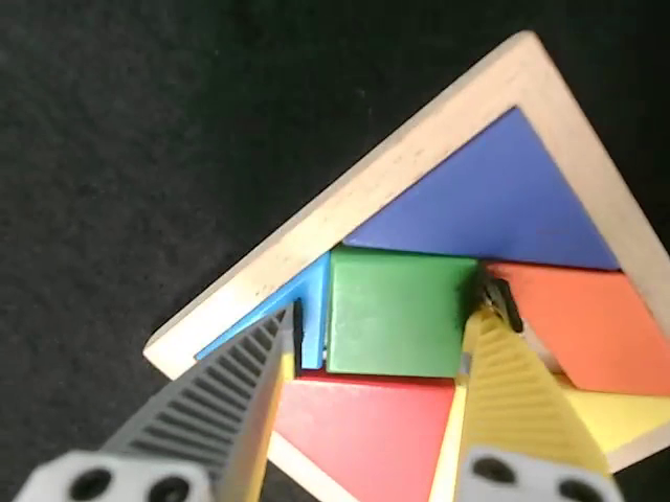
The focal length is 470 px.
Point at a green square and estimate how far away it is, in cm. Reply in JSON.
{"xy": [399, 303], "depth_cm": 11.4}
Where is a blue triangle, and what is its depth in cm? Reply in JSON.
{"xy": [498, 201], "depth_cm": 10.3}
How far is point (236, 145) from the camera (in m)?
0.104
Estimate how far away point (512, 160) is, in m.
0.099
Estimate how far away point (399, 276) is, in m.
0.111
